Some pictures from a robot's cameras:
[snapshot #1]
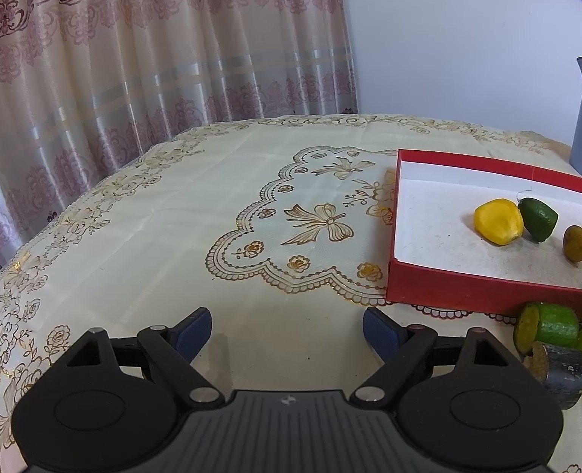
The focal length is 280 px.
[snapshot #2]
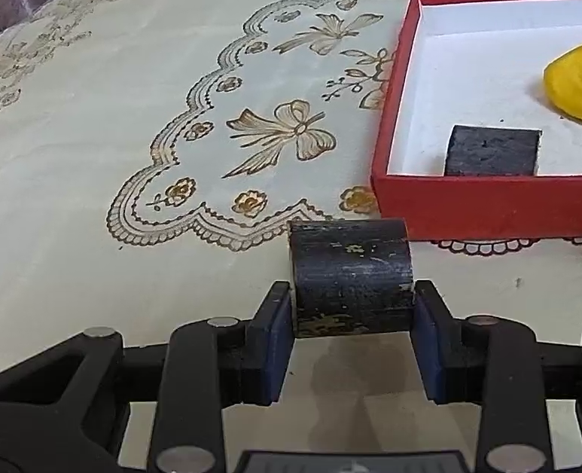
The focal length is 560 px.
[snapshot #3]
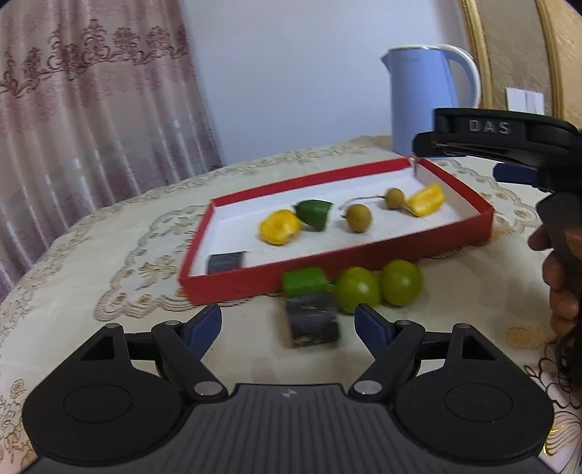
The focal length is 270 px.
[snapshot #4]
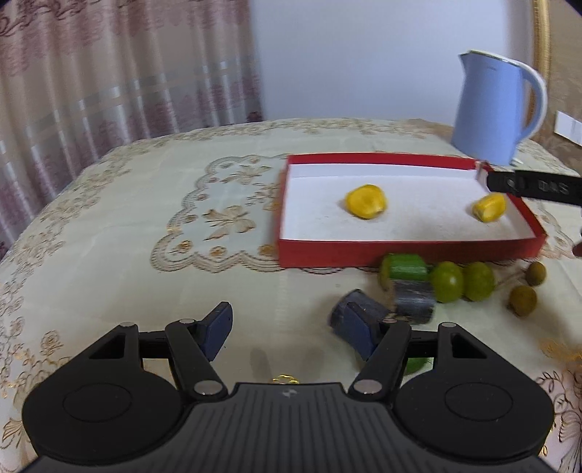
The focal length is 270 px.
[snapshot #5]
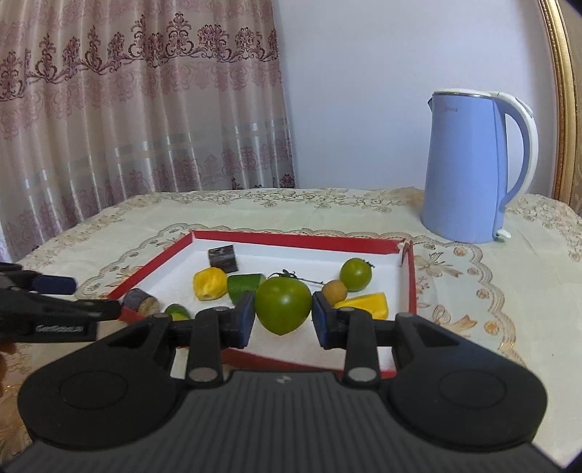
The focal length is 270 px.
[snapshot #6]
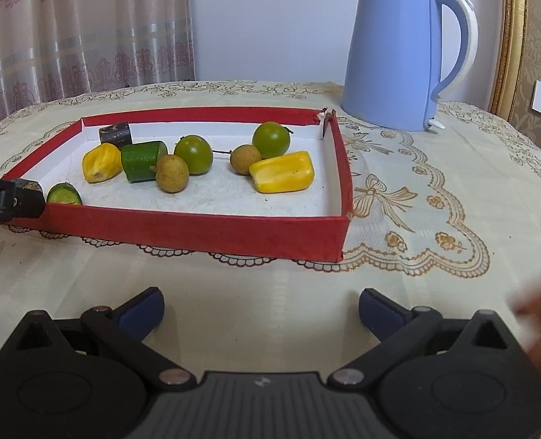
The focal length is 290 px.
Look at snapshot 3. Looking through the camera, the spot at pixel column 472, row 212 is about 25 cm away.
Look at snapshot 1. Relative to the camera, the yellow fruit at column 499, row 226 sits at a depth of 18 cm.
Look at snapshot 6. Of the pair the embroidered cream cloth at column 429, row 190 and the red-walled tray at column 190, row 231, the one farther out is the embroidered cream cloth.
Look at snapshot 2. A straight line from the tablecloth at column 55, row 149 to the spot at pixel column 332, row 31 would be 21 cm long.
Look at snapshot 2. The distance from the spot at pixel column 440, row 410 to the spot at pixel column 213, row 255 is 12 cm.
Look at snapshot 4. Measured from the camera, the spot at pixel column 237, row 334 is 20 cm away.
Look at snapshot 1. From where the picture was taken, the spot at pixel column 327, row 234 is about 24 cm away.
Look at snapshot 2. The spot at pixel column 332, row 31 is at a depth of 38 cm.
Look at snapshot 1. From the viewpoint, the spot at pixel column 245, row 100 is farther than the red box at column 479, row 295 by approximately 78 cm.
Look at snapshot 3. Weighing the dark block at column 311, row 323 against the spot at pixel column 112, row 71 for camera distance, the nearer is the dark block at column 311, row 323.
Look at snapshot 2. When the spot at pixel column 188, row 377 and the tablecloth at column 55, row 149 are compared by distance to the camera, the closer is the spot at pixel column 188, row 377.
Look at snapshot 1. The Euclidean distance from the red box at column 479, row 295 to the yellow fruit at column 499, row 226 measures 8 cm.
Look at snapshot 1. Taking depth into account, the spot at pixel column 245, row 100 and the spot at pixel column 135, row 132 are 41 cm apart.
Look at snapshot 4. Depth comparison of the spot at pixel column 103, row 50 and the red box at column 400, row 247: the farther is the spot at pixel column 103, row 50.
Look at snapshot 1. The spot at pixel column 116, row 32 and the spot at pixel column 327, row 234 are 79 cm apart.
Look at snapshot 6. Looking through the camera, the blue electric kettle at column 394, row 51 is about 33 cm away.
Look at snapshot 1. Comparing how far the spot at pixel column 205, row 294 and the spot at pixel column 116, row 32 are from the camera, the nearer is the spot at pixel column 205, row 294.
